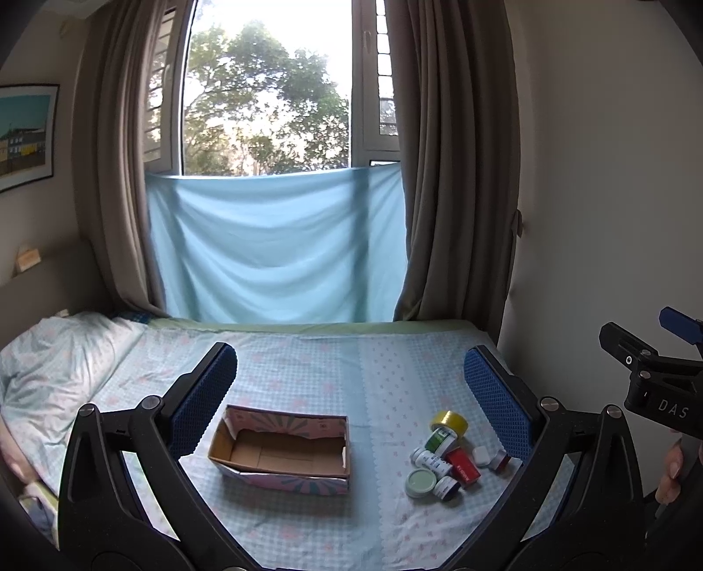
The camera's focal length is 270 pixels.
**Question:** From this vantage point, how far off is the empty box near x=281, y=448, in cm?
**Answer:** It's about 57.6 cm away.

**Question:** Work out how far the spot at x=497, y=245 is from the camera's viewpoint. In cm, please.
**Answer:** That's 102.1 cm.

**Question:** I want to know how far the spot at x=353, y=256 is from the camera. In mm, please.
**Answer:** Maybe 1255 mm.

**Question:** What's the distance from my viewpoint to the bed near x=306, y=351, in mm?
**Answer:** It's roughly 956 mm from the lens.

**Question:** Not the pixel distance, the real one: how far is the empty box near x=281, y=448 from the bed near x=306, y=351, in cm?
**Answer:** Approximately 41.5 cm.

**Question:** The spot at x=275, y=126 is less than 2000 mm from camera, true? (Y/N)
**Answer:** Y.

